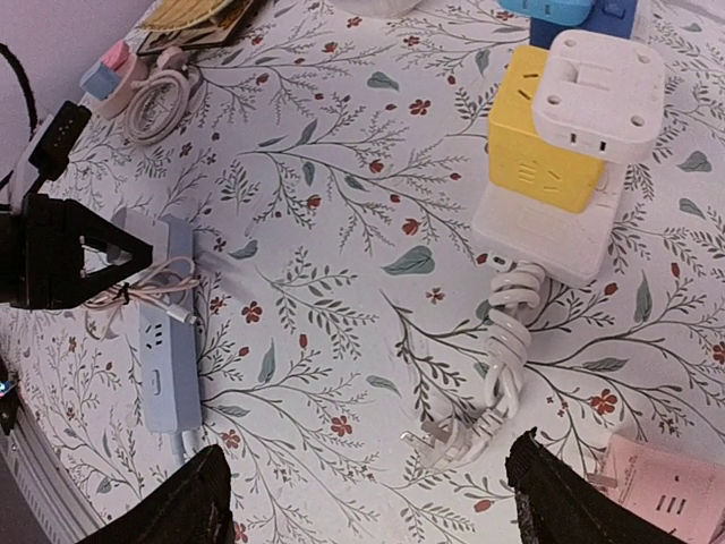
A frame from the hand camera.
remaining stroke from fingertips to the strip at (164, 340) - 6 inches.
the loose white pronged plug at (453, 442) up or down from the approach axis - Down.
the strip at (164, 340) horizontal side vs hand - Left.
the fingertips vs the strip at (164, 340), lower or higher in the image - Lower.
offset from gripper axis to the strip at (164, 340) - 6 inches left, 3 inches down.
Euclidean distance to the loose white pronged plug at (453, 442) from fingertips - 4 inches.
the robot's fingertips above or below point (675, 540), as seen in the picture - Above.
